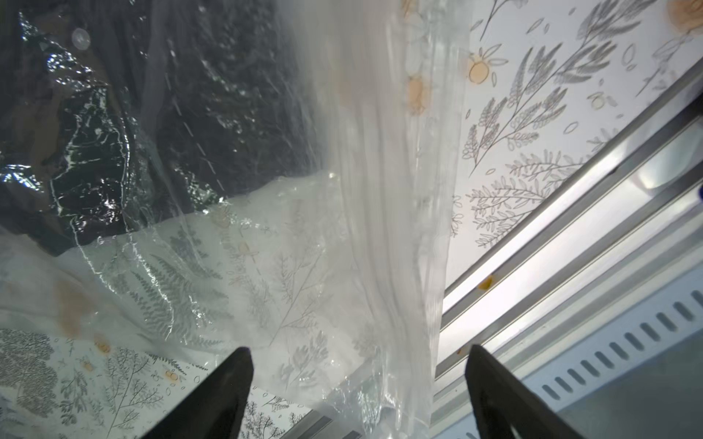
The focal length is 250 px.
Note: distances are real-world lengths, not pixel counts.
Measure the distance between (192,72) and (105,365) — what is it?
1.006 feet

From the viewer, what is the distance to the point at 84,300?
24.3cm

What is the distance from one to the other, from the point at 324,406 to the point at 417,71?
0.885 ft

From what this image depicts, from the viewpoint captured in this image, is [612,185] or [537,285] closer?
[612,185]

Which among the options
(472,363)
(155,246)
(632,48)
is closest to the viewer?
(472,363)

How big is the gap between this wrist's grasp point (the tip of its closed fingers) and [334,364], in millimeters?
140

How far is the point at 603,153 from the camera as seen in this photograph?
0.469ft

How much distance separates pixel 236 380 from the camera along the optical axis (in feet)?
0.274

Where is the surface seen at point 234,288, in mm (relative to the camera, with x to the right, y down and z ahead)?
(-102, 57, 210)

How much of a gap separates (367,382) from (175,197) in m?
0.214

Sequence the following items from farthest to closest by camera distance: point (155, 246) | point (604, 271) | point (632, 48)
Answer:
point (155, 246)
point (604, 271)
point (632, 48)

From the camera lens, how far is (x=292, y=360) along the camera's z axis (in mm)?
221

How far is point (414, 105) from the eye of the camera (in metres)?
0.151

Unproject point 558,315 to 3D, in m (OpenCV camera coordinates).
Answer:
(0.144, 0.065, 0.174)

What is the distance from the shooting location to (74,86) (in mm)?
179

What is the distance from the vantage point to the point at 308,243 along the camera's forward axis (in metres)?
0.187

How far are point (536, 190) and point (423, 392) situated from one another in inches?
6.81

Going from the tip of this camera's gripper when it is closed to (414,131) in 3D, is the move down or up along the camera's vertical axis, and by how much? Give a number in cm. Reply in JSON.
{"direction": "up", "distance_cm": 10.1}

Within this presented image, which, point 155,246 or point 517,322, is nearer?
point 517,322

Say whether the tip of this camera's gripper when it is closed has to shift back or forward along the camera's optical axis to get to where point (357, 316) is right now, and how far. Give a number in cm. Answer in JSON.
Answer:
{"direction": "forward", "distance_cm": 10.3}

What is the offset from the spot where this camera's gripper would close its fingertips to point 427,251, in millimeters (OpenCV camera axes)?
(51, -28, 80)

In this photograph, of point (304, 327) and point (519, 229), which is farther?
point (304, 327)

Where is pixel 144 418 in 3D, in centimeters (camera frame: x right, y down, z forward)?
(-24.0, 21.5, 28.0)

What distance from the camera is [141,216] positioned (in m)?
0.204

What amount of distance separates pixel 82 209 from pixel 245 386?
23.5 centimetres

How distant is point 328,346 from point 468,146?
181 millimetres

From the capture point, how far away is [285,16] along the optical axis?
148 mm
